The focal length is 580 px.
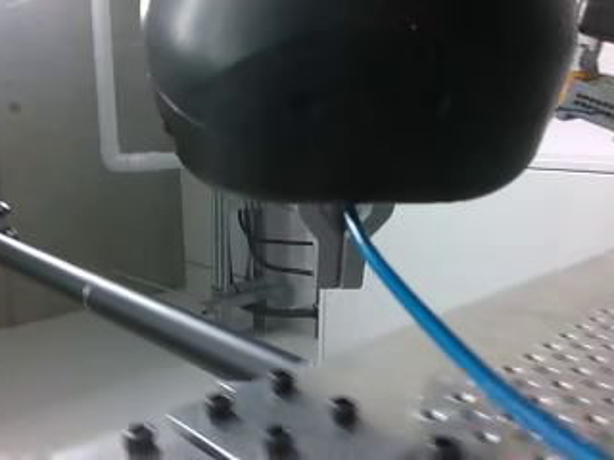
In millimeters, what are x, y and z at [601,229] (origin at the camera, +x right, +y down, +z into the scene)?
(594, -1, 1193)

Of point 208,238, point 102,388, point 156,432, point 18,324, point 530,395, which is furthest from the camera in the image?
point 208,238

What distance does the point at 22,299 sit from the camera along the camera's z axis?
2168 mm

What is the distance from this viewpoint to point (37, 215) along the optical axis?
217.6 cm

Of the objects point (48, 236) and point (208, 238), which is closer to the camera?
point (48, 236)

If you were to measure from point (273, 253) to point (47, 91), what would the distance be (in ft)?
3.360

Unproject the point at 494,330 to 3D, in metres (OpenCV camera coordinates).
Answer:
(0.094, 0.051, 0.294)

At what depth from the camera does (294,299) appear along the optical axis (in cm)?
215.6

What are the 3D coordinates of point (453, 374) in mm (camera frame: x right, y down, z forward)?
(60, 59, 238)

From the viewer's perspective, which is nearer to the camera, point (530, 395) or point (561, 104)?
point (530, 395)

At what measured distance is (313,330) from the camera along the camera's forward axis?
209.8cm

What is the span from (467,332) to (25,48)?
219.4 centimetres

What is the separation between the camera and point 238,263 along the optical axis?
2.151 metres

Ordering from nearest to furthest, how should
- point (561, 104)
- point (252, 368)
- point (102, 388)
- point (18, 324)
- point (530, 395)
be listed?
1. point (530, 395)
2. point (252, 368)
3. point (561, 104)
4. point (102, 388)
5. point (18, 324)

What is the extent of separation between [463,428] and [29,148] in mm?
2235

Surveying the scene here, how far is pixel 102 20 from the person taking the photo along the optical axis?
1.579 metres

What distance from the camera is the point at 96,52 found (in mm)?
1602

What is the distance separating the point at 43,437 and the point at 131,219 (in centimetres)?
122.6

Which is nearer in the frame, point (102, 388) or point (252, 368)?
point (252, 368)

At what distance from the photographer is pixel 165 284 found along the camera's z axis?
2.643 meters

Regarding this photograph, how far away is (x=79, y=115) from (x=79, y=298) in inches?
78.64

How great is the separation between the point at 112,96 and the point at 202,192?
3.059ft

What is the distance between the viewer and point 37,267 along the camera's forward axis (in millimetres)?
522
